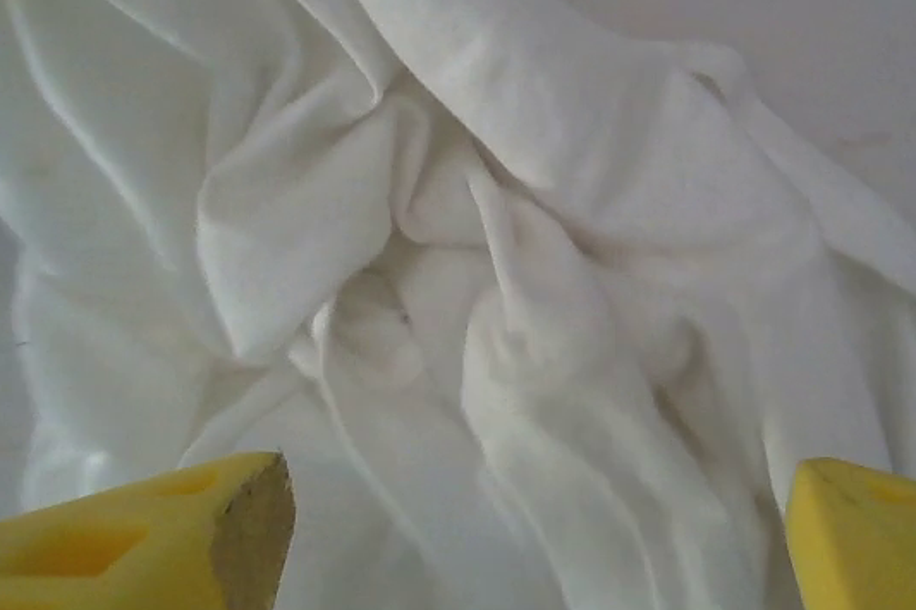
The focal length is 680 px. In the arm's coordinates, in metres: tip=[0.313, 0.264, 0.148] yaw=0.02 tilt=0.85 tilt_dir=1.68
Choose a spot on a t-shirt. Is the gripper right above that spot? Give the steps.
T-shirt: pixel (552, 196)
Spot straight below the gripper: (581, 504)
Error right in the picture ≈ -0.003 m
Error up in the picture ≈ 0.072 m
Picture right, in the arm's axes = (cos(yaw), sin(yaw)) = (cos(0.02), sin(0.02)) = (1.000, 0.020)
Picture up, in the arm's axes = (-sin(yaw), cos(yaw)) = (-0.020, 1.000)
Move = error right × picture right + error up × picture up = -0.003 × (1.000, 0.020) + 0.072 × (-0.020, 1.000) = (-0.004, 0.072) m
Target = tip + move = (0.313, 0.264) + (-0.004, 0.072) = (0.309, 0.336) m
Length of the move = √((-0.004)² + 0.072²) = 0.072 m
Lined up (within 0.02 m)? 0.072 ≥ 0.02, so no
